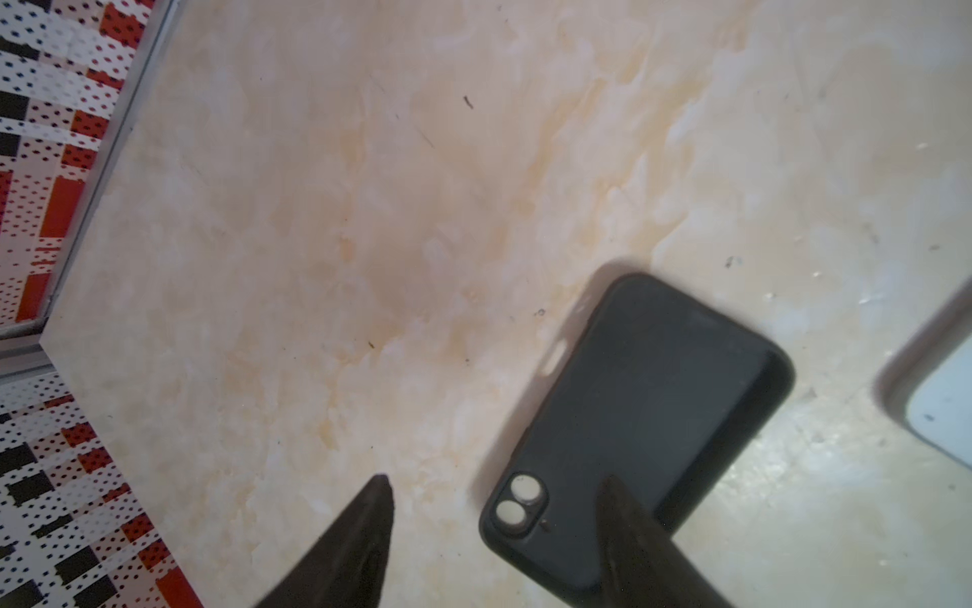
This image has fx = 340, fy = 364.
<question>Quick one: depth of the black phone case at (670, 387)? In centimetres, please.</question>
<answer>14 cm</answer>
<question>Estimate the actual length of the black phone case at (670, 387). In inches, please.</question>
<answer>6 in</answer>
